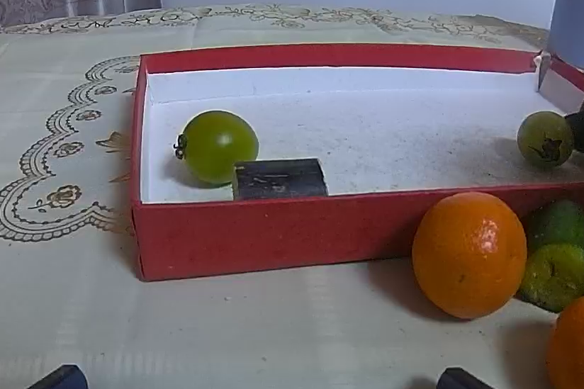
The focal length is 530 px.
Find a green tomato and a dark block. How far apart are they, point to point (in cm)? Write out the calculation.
Green tomato: at (220, 145), depth ≈ 23.0 cm
Dark block: at (280, 179), depth ≈ 19.0 cm
Offset in the image plane ≈ 3.2 cm
Depth offset = 23.0 - 19.0 = 4.0 cm
Total distance = √(offset in the image plane² + depth offset²) = √(3.2² + 4.0²) = 5.1 cm
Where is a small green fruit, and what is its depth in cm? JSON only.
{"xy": [546, 138], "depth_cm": 25.9}
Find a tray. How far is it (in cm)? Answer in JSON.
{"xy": [278, 232], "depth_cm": 18.7}
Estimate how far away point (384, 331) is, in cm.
17.4
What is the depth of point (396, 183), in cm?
25.4
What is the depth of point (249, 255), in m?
0.192
